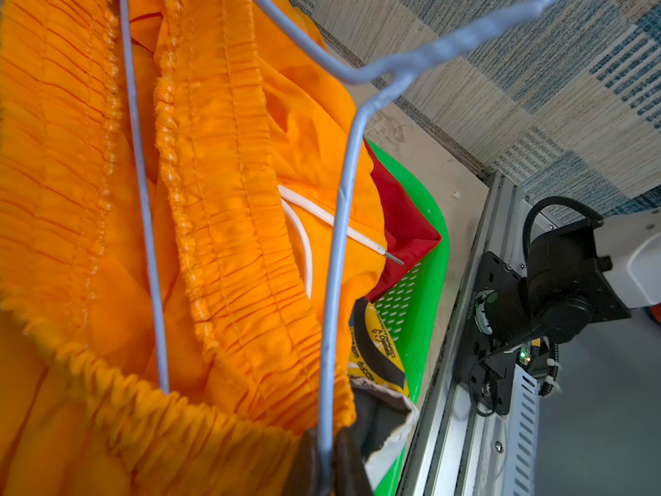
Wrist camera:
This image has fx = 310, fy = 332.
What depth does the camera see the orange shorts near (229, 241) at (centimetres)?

12.1 cm

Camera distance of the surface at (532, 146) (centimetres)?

51.4 cm

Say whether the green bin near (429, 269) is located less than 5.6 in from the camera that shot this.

no

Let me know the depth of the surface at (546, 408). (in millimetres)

350 mm

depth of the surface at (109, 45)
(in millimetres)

146 mm

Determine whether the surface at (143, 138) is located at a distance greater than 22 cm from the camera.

no

